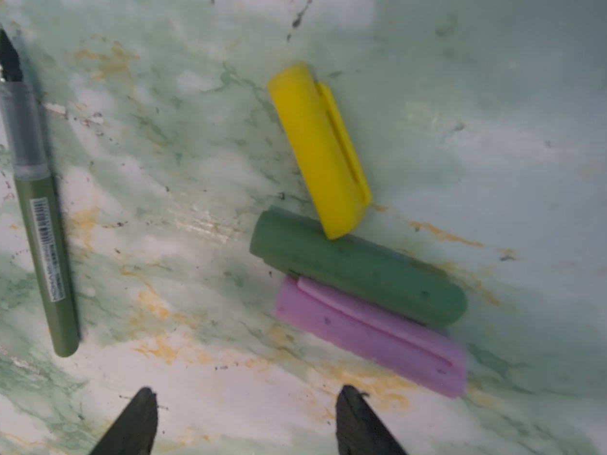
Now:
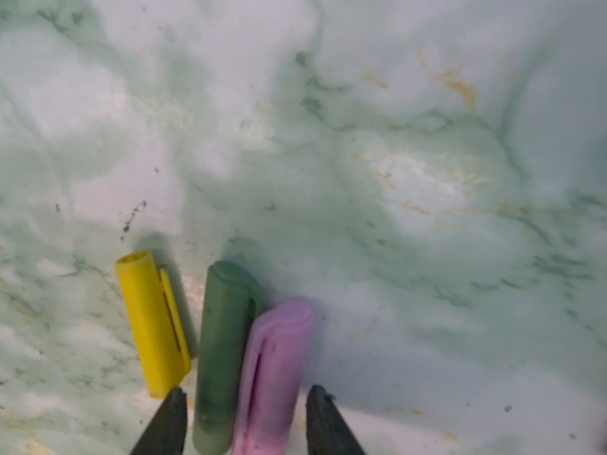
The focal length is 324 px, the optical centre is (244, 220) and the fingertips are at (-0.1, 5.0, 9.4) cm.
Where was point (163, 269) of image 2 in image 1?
[329, 81]
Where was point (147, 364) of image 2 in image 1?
[321, 192]
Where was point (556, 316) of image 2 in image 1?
out of view
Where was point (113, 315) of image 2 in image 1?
[259, 142]
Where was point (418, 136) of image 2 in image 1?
out of view
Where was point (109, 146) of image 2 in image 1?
out of view
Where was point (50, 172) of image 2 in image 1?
out of view
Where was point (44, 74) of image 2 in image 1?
out of view
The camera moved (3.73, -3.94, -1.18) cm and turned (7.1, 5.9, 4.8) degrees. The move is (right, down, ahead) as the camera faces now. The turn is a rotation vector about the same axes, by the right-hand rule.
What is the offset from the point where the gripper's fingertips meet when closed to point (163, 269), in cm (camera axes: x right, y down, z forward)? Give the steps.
In image 1: (329, 81)
Lens distortion: small
Without the rotation = (329, 81) rotated by (-7.1, -5.9, -4.8) degrees = (282, 124)
Disparity in y = 124 - 269 = -145 px
Pixels from centre = 124 - 220 = -96 px
Depth = (focal length × move down - pixels from centre × move ahead) / disparity = (324 × (-3.94) - (-96) × (-1.18)) / (-145) = (-1276.56 - 113.28) / (-145) = -1389.84 / (-145) = 9.6 cm
Right of the camera = (x - centre x) × depth / focal length = (163 - 244) × 9.6 / 324 = -2.4 cm
Down from the camera = (y - centre y) × depth / focal length = (269 - 220) × 9.6 / 324 = 1.5 cm
From the fingertips = (right, down, depth) - fingertips = (-2.4, 1.5, 9.6) - (-0.1, 5.0, 9.4) = (-2.3, -3.5, 0.2) cm
Between the fingers? no
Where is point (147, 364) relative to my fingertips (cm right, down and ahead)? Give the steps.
In image 1: (321, 192)
Lens distortion: small
Without the rotation = (321, 192) rotated by (-7.1, -5.9, -4.8) degrees = (285, 228)
Disparity in x = 285 - 147 = 138 px
Pixels from centre = 285 - 244 = 41 px
Depth = (focal length × move right - pixels from centre × move ahead) / disparity = (324 × 3.73 - 41 × (-1.18)) / 138 = (1208.52 - (-48.38)) / 138 = 1256.9 / 138 = 9.1 cm
Right of the camera ≈ -2.8 cm
Down from the camera ≈ 3.8 cm
From the fingertips = (right, down, depth) - fingertips = (-2.8, 3.8, 9.1) - (-0.1, 5.0, 9.4) = (-2.7, -1.2, -0.3) cm
Between the fingers? maybe
